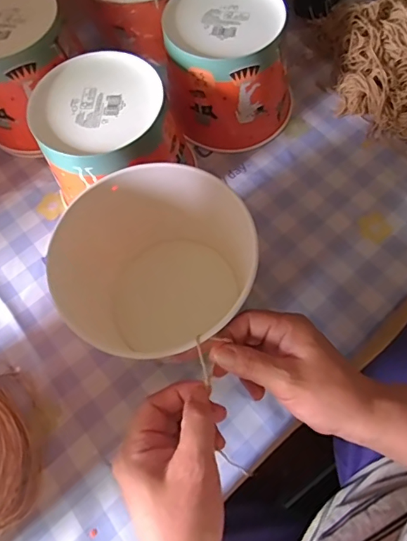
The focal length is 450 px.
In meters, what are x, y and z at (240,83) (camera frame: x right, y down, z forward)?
(0.039, -0.198, 0.454)

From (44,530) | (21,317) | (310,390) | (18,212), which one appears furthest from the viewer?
(18,212)

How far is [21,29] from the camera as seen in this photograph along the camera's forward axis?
0.47m

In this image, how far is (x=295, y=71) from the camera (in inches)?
22.84

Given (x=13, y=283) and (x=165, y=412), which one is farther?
(x=13, y=283)

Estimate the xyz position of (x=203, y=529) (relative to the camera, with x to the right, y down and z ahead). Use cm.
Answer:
(0.1, 15.4, 29.8)

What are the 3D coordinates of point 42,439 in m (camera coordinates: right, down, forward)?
(-0.146, 0.152, 0.451)

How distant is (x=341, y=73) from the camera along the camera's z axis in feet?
1.81

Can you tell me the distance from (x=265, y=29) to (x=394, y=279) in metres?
0.29

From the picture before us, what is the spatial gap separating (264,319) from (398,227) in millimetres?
235

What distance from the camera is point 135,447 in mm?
318

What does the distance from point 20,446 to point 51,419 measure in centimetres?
3.2

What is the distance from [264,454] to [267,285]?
15.6 centimetres

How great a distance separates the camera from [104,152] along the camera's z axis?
0.41 m

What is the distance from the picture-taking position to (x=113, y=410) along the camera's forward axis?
1.489 ft

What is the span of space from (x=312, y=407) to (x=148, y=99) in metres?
0.30

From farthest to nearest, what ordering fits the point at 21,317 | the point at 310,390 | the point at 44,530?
the point at 21,317 → the point at 44,530 → the point at 310,390

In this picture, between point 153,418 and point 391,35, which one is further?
point 391,35

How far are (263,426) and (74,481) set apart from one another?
0.17 meters

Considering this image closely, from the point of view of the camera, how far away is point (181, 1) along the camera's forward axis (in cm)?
46.8

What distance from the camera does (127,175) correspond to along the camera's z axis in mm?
396

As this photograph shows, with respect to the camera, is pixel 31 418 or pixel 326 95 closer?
pixel 31 418

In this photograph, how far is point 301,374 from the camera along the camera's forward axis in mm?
325
